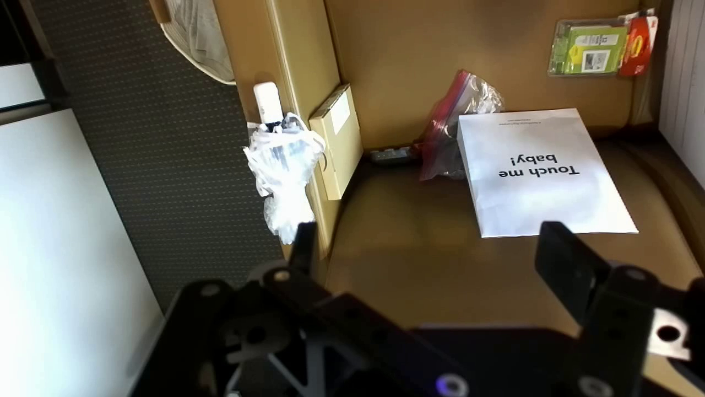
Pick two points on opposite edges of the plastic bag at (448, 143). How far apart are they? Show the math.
True span ≈ 22.6 cm
Opposite edges: (429, 179), (484, 81)
Span in pixels = √((484 − 429)² + (179 − 81)²) = 112 px
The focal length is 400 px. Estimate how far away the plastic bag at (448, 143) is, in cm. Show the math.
Distance = focal length × true span ÷ span in pixels = 400 × 22.6 ÷ 112 = 80.7 cm
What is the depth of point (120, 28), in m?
1.512
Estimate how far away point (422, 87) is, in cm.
85.4
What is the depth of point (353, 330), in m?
0.087
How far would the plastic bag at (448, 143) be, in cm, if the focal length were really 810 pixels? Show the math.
Distance = focal length × true span ÷ span in pixels = 810 × 22.6 ÷ 112 = 163.4 cm
